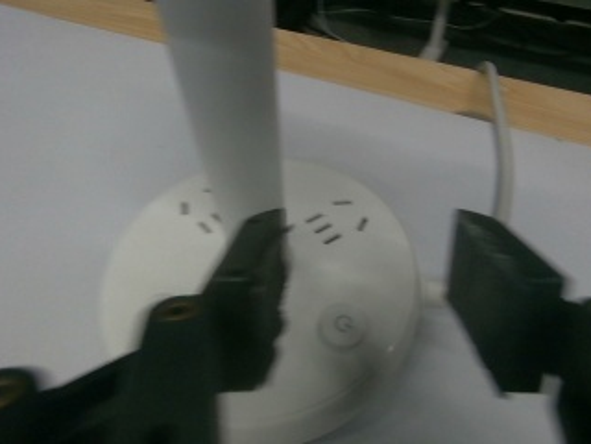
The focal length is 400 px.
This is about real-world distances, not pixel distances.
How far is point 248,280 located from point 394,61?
0.321 meters

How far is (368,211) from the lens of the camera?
166 mm

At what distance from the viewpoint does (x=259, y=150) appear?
0.340ft

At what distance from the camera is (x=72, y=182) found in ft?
0.741

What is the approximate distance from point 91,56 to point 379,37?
66.80 inches

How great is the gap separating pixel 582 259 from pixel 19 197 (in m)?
0.285

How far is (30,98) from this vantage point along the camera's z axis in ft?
0.909

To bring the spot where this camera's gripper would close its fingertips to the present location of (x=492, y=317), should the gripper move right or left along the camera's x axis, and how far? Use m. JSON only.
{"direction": "right", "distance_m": 0.020}

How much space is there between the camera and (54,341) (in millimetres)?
167

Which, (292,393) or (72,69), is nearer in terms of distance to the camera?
(292,393)

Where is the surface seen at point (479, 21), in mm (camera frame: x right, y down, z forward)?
(903, -986, 1893)

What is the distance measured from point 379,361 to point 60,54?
12.78 inches

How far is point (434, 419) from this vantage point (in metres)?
0.140

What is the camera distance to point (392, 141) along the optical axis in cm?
24.1

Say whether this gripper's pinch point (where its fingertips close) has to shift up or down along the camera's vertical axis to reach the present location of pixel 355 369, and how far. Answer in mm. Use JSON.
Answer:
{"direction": "down", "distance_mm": 40}

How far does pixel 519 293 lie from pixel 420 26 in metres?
2.074

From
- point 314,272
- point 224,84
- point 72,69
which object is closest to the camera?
point 224,84

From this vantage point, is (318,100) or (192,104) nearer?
(192,104)

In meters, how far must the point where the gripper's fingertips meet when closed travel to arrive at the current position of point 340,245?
0.044

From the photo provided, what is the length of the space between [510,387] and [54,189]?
23.0 cm

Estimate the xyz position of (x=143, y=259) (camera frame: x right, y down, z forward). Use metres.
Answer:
(-0.056, 0.014, 0.155)

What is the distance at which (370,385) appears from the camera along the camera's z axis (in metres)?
0.125

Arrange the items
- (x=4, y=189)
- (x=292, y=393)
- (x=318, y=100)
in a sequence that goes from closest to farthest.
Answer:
(x=292, y=393)
(x=4, y=189)
(x=318, y=100)

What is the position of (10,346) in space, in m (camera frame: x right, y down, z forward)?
(-0.112, 0.049, 0.167)

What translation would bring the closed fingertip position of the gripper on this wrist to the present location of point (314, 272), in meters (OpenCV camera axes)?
(-0.011, 0.012, 0.035)

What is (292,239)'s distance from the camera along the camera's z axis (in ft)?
0.515

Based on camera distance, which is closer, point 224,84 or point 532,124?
point 224,84
